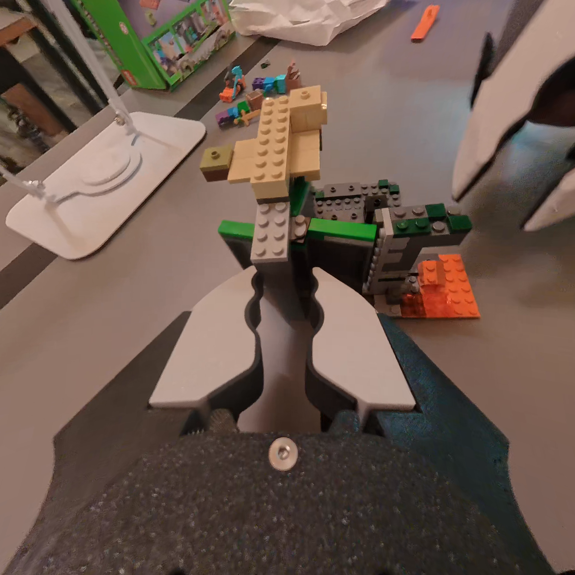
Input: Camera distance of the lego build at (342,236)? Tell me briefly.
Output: It's roughly 11.7 cm from the lens.
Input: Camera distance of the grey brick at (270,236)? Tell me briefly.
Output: It's roughly 11.0 cm from the lens.
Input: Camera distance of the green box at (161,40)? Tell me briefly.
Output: It's roughly 33.8 cm from the lens.
